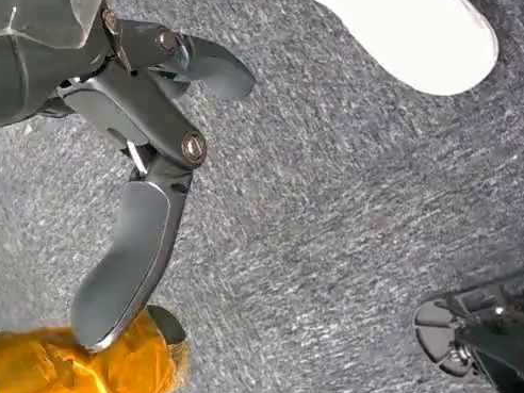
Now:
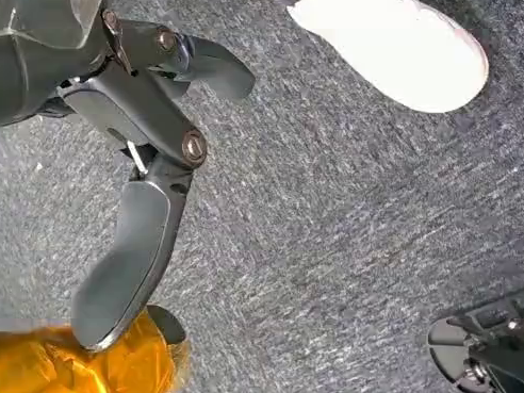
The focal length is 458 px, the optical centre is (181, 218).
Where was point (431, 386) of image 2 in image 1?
[414, 364]
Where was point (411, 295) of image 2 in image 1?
[401, 276]
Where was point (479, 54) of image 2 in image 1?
[491, 37]
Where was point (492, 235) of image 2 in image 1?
[486, 222]
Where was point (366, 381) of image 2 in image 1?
[351, 358]
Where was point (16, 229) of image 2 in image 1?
[3, 192]
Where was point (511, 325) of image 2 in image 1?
[498, 310]
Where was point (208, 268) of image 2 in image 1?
[198, 241]
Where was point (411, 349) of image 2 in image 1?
[397, 329]
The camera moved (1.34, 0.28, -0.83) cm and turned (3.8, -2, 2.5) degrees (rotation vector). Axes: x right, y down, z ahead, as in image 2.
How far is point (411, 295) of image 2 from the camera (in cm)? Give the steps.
Match in image 1: (401, 276)
Lens distortion: small
With the camera's turn undone = (401, 276) rotated by (-3.8, 2, -2.5) degrees = (426, 298)
Shift in x = 426 − 411 = 15 px
Pixels from centre = 426 − 181 = 245 px
Depth = (focal length × move right − pixels from centre × move ahead) ÷ shift = (458 × 1.34 − 245 × (-0.83)) ÷ 15 = (613.72 − (-203.35)) ÷ 15 = 817.07 ÷ 15 = 54.5 cm
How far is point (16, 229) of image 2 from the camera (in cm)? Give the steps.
Match in image 1: (3, 192)
Lens distortion: small
With the camera's turn undone = (3, 192) rotated by (-3.8, 2, -2.5) degrees = (21, 230)
Shift in x = 21 − 16 = 5 px, too small to triangulate
Estimated depth ≈ 109.3 cm
